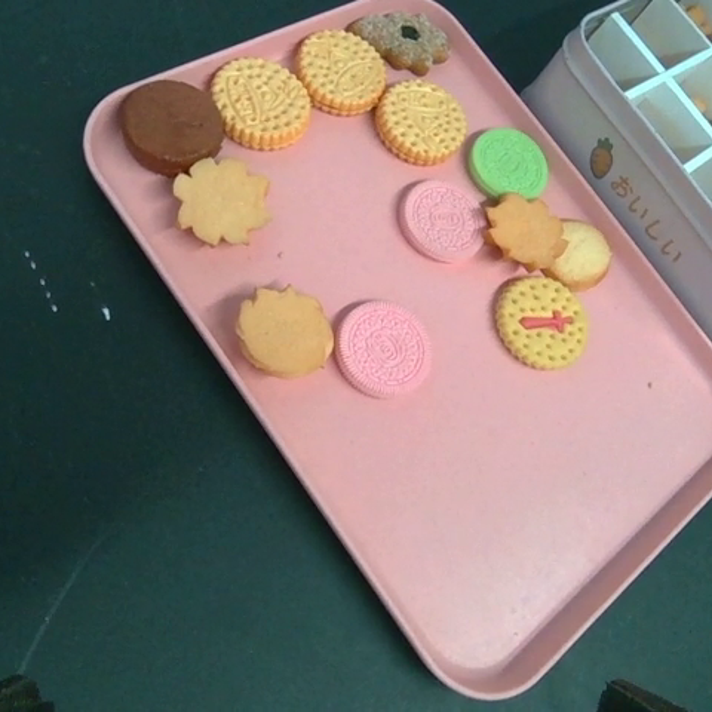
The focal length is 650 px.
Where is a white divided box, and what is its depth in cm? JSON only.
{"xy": [687, 92], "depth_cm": 36.0}
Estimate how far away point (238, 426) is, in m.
0.268
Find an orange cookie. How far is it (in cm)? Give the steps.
Pixel: (525, 230)
Opposite edges: (498, 203), (554, 260)
Size in the image = √((554 - 498)² + (260 - 203)²) = 80 px
True size ≈ 3.9 cm
Distance = focal length · true size / size in the image = 650 · 3.9 / 80 = 31.7 cm
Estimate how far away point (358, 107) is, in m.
0.322
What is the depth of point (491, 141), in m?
0.336
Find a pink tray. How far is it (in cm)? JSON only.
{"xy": [505, 485], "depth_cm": 28.8}
